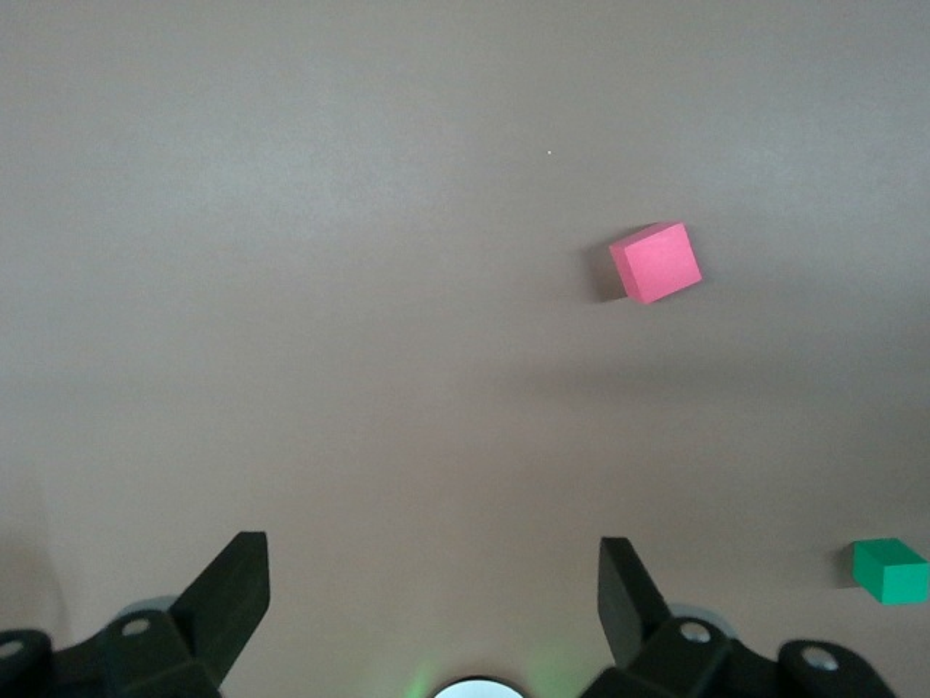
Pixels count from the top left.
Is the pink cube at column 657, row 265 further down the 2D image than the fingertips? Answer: no
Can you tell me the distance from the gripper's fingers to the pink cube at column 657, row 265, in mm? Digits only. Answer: 440
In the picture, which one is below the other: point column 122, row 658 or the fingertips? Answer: point column 122, row 658
